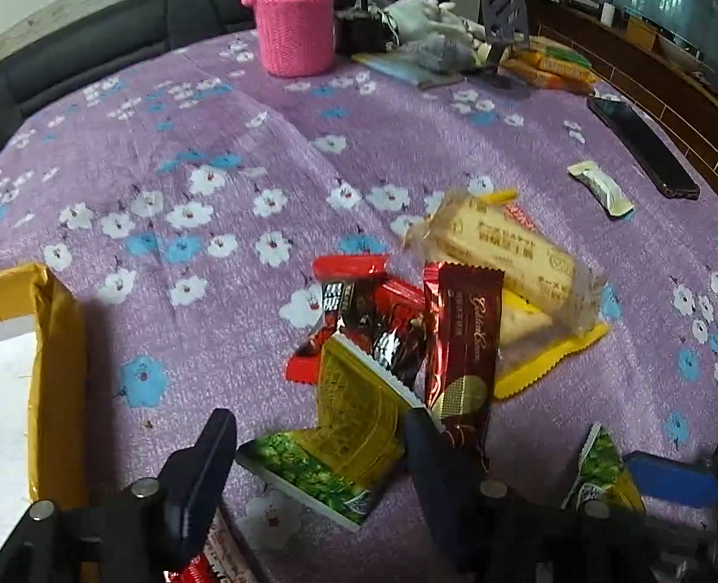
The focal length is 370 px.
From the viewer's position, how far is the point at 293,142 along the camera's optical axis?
0.779 feet

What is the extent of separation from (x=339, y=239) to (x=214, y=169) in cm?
9.5

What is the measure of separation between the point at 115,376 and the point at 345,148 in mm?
198

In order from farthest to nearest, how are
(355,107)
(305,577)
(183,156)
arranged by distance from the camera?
(355,107) → (183,156) → (305,577)

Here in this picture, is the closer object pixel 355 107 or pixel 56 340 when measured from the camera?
pixel 56 340

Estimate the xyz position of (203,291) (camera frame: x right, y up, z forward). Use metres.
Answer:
(-0.076, 0.001, 0.171)

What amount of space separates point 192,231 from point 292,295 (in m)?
0.075

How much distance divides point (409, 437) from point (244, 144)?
0.224 m

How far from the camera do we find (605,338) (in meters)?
0.162

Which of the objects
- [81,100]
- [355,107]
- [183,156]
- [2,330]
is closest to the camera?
[2,330]

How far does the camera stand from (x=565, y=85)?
0.352 m

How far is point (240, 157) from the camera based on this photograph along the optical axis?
229 mm

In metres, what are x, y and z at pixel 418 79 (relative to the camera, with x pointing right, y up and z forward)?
(0.064, 0.210, 0.320)

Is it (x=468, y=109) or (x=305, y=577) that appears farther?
(x=468, y=109)

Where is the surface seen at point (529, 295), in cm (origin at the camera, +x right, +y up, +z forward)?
(7.5, 0.0, 15.0)

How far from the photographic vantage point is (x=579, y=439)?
135mm

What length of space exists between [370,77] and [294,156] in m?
0.163

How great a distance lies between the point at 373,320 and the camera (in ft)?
0.485

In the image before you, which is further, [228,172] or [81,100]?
[81,100]

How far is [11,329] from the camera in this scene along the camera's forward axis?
0.139 meters

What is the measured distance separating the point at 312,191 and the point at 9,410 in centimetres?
21.3

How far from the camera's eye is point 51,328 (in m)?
0.114

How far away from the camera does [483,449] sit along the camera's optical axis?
0.131m
